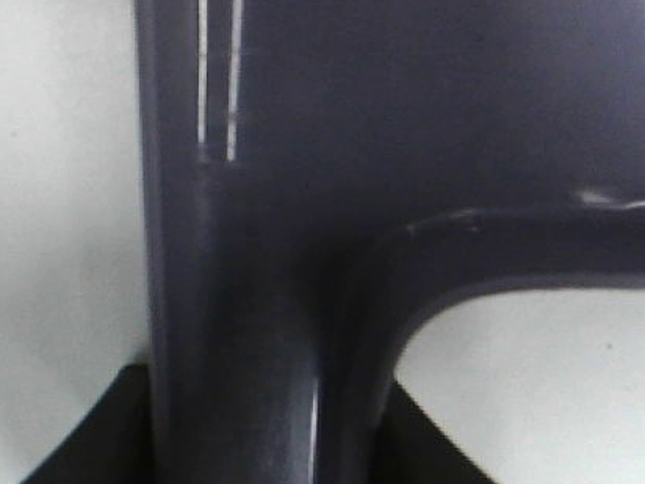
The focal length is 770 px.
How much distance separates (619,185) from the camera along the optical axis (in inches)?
4.67

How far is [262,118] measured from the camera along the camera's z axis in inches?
4.26

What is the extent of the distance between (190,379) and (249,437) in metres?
0.013

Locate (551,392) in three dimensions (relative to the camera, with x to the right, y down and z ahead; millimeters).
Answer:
(35, 23, 122)

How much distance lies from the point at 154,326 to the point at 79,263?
0.051 feet

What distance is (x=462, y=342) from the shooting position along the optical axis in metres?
0.119

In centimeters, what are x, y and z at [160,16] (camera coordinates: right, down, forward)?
(-2.2, -3.0, 10.2)

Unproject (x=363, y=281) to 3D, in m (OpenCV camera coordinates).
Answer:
(0.006, 0.006, 0.119)

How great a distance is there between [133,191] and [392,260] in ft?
0.131

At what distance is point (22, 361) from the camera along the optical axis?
10.9 centimetres

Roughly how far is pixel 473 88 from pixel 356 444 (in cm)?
5.3

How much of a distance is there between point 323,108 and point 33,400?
0.196ft

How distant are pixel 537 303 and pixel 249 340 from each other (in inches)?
1.70

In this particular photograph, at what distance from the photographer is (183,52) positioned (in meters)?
0.104

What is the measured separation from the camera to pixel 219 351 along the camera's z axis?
0.115m

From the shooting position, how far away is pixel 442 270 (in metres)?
0.119

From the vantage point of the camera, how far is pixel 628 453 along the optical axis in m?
0.128

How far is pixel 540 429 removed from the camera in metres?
0.124
